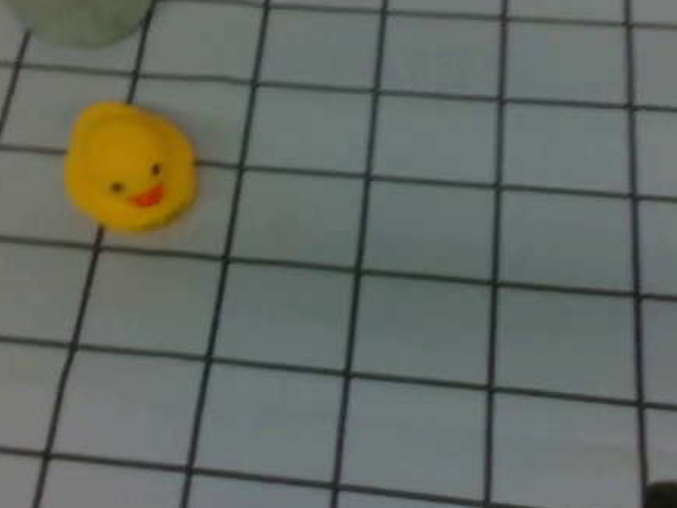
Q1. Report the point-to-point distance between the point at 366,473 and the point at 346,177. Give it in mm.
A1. 112

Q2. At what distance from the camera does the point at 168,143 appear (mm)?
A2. 330

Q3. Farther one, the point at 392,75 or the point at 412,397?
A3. point at 392,75

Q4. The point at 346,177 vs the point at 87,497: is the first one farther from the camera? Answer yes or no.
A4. Yes.

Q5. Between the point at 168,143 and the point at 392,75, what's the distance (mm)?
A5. 96

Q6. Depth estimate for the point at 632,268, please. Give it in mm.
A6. 332

